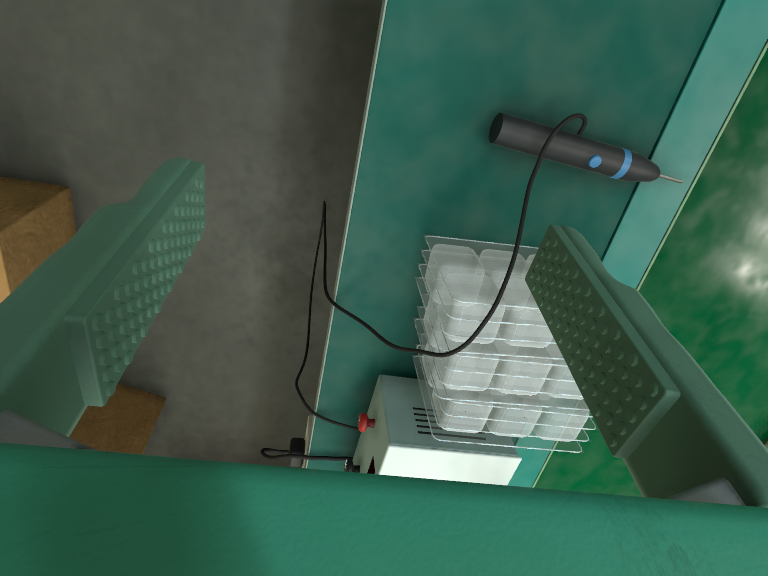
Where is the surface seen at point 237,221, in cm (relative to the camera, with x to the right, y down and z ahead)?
(-39.2, -17.8, 124.3)

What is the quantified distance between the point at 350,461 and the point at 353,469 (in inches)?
0.41

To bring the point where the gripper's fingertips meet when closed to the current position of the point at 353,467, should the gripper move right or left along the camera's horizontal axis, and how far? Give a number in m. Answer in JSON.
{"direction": "left", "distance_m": 0.037}

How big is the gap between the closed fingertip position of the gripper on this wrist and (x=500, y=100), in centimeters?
34.6

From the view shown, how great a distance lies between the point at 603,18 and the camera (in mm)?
408

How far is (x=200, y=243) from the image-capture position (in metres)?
1.26

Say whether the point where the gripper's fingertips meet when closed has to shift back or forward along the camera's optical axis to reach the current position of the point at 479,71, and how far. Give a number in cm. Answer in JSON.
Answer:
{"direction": "forward", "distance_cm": 27.4}

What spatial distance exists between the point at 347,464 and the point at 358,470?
0.056 feet

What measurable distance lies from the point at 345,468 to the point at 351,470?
0.01m

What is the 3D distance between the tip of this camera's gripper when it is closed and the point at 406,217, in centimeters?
34.3

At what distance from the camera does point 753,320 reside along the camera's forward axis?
60.7 cm

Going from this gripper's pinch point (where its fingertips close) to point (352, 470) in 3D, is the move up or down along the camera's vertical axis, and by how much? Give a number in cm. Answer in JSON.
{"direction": "down", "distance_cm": 24.8}

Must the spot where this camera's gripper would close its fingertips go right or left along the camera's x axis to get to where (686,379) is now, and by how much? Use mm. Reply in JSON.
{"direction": "right", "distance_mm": 62}

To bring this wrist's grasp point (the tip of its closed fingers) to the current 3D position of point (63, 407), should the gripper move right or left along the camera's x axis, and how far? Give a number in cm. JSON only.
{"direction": "left", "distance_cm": 5.3}

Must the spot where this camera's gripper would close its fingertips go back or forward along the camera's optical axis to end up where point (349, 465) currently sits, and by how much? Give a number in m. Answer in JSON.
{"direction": "forward", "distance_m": 0.438}

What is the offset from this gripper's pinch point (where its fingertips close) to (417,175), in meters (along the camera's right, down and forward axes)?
(0.035, -0.093, 0.316)

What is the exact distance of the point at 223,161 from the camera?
1162mm

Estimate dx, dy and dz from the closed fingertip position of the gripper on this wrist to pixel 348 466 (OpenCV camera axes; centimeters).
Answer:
(-4.3, 24.3, 43.8)

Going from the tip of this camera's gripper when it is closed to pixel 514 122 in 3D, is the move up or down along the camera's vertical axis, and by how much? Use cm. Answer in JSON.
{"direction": "up", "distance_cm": 13.1}

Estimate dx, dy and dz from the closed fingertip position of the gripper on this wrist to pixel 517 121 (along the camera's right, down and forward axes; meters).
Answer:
(0.123, -0.132, 0.277)
